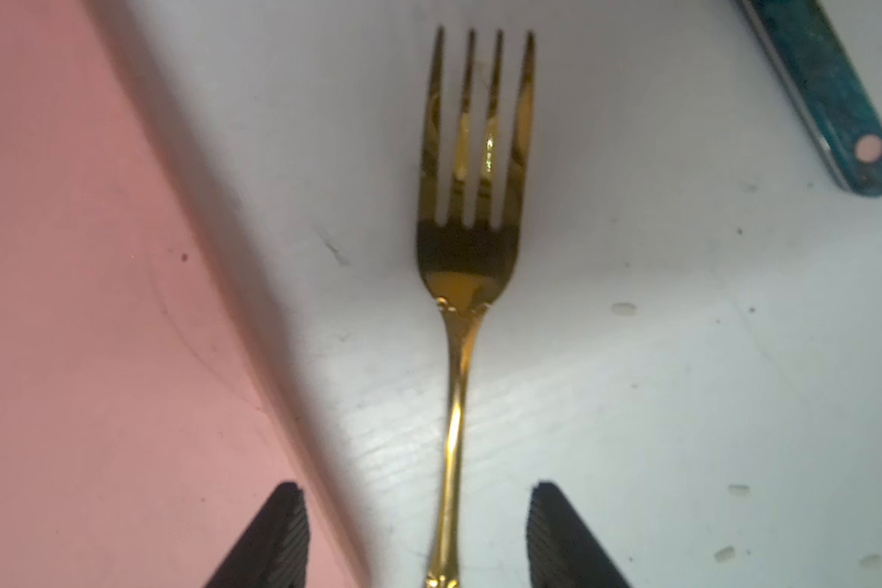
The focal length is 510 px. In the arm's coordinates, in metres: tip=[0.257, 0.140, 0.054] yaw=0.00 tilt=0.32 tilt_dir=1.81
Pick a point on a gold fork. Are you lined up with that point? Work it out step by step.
Gold fork: pixel (472, 255)
Spot straight below the gripper: (431, 389)
Offset right in the picture ≈ 0.010 m
Offset up in the picture ≈ 0.036 m
Picture right, in the arm's axes = (cos(yaw), sin(yaw)) = (cos(0.00), sin(0.00)) = (1.000, 0.000)
Picture up, in the arm's axes = (-sin(yaw), cos(yaw)) = (0.000, 1.000)
Move = offset right * picture right + offset up * picture up = 0.010 * (1.000, 0.000) + 0.036 * (0.000, 1.000) = (0.010, 0.036) m
New position = tip + move = (0.257, 0.140) + (0.010, 0.036) = (0.267, 0.176) m
Length of the move = sqrt(0.010^2 + 0.036^2) = 0.037 m
Lined up (within 0.02 m)? 0.037 >= 0.02, so no
